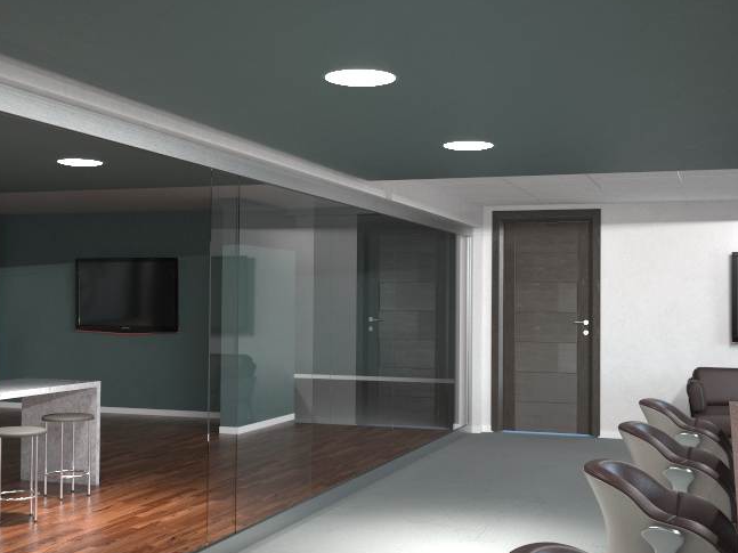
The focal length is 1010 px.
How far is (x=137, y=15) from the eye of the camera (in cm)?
279

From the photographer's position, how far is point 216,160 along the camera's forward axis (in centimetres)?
481

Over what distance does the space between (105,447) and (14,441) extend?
92cm

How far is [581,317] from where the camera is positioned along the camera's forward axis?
957cm

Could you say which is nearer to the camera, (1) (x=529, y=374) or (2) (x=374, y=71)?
(2) (x=374, y=71)

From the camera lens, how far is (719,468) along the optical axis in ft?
13.8

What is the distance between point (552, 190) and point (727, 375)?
2.10m

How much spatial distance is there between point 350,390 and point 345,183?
1370mm

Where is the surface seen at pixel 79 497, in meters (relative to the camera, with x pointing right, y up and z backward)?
(-1.83, -1.40, -6.39)

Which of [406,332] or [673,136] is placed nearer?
[673,136]

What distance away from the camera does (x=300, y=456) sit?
5.82 meters

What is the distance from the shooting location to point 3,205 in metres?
10.6

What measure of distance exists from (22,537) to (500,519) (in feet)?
8.62

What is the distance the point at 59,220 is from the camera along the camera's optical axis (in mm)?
11477

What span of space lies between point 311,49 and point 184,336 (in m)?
8.10

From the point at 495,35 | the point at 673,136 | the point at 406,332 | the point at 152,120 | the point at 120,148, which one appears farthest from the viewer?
the point at 406,332

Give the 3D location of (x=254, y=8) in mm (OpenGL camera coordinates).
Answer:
(-305, 717, -2710)

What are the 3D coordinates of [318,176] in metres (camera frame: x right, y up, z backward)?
(-0.29, 0.58, -5.84)

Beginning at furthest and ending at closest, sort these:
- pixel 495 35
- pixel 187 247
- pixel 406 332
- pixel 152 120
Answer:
pixel 187 247
pixel 406 332
pixel 152 120
pixel 495 35

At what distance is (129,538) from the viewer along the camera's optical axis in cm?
530

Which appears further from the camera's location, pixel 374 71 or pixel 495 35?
pixel 374 71

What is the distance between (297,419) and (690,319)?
15.8 ft

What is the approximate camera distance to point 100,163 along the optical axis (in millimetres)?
5809
